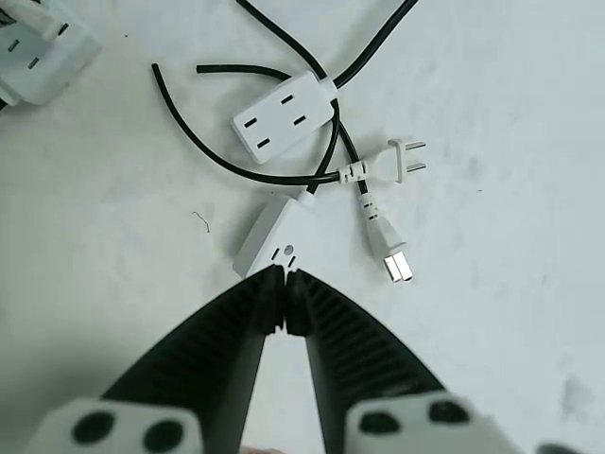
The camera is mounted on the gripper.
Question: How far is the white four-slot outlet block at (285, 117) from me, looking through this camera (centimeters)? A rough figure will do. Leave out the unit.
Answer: 21

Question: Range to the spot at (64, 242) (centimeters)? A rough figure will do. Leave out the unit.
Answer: 23

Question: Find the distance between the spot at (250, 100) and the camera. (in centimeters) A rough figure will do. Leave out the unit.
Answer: 23

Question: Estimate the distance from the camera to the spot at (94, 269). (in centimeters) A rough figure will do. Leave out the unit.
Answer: 23

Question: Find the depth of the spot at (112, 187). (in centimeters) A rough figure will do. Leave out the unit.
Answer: 23

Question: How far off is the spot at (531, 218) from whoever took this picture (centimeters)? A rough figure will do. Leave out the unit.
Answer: 25

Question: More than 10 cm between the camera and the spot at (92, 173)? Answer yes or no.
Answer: yes

